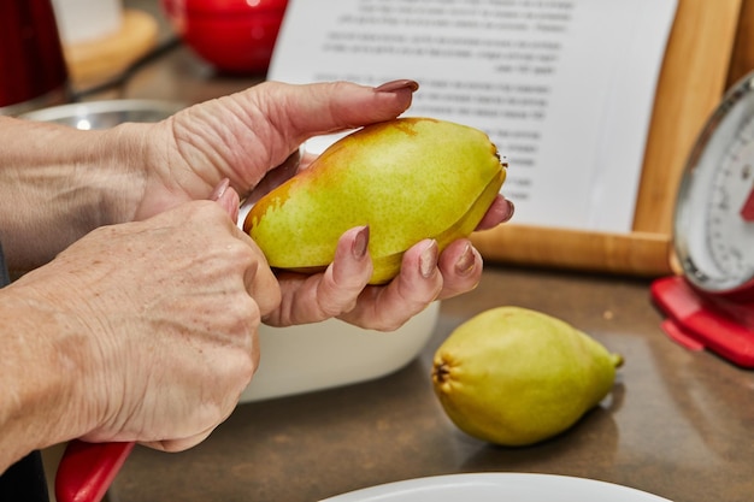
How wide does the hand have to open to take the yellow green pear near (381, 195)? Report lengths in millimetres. 65 mm
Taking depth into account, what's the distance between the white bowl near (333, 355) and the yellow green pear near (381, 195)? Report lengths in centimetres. 16.6 cm
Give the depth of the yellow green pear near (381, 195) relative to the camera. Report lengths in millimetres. 708 mm
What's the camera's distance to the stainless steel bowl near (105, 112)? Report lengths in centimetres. 109.3 cm
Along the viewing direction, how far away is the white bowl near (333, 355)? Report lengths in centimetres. 85.2 cm
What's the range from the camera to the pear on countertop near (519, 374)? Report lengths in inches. 30.5 in
